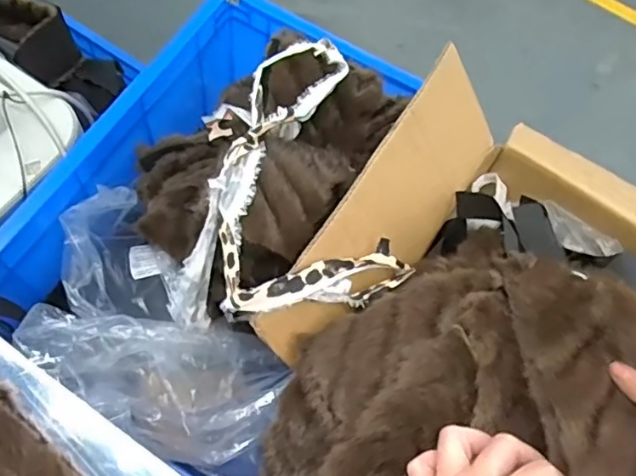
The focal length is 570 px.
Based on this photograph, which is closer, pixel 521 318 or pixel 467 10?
pixel 521 318

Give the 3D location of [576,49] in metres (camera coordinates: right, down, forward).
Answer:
(0.788, -0.575, 1.750)

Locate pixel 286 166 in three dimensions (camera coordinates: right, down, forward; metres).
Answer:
(-0.030, -0.068, 0.545)

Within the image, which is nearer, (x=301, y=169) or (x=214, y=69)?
(x=301, y=169)

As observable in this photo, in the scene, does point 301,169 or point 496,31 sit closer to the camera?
point 301,169

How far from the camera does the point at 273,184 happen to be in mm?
528

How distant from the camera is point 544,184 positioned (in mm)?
665

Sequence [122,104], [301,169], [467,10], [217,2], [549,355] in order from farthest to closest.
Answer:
[467,10], [217,2], [122,104], [301,169], [549,355]

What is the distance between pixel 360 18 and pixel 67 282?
138.2 centimetres

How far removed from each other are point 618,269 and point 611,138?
1.319 meters

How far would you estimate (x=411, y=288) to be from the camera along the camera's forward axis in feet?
1.554

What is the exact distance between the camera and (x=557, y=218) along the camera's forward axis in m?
0.675

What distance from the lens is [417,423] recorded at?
39.7cm

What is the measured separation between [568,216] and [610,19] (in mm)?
1421

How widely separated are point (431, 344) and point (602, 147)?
1.559 m

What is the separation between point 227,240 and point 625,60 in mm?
1678

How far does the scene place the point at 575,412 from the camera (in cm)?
33.8

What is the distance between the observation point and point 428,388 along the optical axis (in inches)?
15.77

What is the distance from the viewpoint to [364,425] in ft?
1.326

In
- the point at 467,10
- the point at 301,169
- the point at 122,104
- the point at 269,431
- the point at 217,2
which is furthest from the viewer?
the point at 467,10

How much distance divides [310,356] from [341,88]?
299 millimetres

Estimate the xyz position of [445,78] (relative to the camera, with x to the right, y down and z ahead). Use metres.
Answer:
(0.128, -0.160, 0.574)

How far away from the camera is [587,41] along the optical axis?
1743 millimetres
